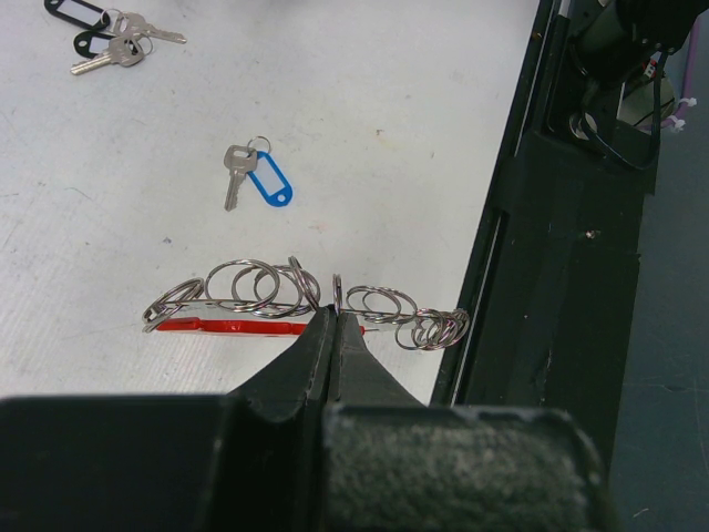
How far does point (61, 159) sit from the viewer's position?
0.307 m

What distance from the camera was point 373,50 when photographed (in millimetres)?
382

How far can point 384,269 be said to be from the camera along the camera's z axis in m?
0.340

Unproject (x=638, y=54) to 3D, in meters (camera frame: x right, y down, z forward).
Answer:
(0.252, -0.190, 0.378)

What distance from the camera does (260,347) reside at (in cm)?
30.7

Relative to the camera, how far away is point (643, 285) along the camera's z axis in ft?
1.269

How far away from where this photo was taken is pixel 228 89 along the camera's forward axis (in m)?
0.345

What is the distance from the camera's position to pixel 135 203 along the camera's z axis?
311mm

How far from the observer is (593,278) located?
1.236 feet

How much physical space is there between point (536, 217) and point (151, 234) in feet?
1.029

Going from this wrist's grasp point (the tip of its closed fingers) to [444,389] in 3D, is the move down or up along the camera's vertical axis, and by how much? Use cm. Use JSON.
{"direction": "down", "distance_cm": 7.4}

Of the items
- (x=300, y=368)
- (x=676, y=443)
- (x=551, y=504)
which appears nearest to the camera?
(x=551, y=504)

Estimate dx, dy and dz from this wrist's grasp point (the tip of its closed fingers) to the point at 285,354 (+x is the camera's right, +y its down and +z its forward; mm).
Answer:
(-11, 2, -46)

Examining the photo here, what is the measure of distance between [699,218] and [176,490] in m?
0.528

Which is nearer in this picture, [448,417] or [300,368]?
[448,417]

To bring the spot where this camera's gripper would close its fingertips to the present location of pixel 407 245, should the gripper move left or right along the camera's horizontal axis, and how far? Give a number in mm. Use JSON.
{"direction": "right", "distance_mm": 49}

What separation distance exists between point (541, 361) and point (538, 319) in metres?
0.034

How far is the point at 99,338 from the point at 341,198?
19.8 centimetres

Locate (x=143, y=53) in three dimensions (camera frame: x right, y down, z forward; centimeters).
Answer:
(-16.2, -16.8, 33.4)

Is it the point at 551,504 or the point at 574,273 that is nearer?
the point at 551,504

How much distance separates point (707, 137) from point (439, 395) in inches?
15.65

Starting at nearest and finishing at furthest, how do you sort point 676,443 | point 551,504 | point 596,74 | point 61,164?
point 551,504
point 61,164
point 676,443
point 596,74

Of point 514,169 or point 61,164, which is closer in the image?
point 61,164

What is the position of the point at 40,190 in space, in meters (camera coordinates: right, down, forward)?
(-0.217, -0.056, 0.300)

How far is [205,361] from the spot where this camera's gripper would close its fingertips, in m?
0.182

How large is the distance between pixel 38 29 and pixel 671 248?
0.565 meters

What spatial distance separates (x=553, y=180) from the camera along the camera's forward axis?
1.287 ft
